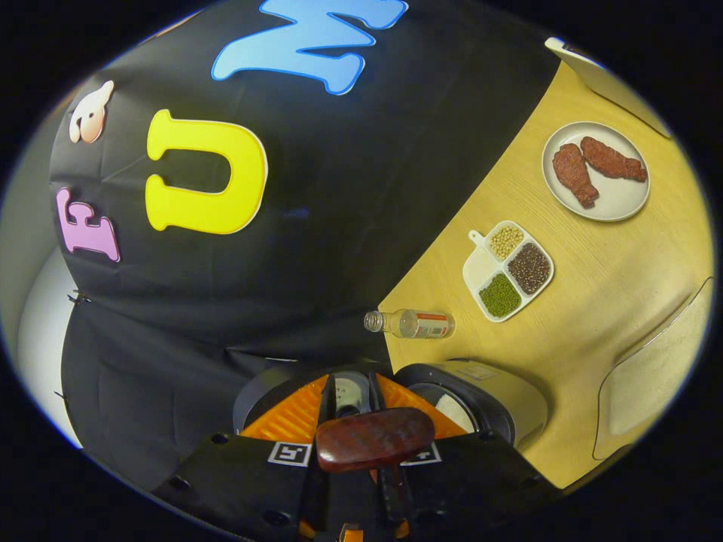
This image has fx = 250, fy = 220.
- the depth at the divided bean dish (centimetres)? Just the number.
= 35.1
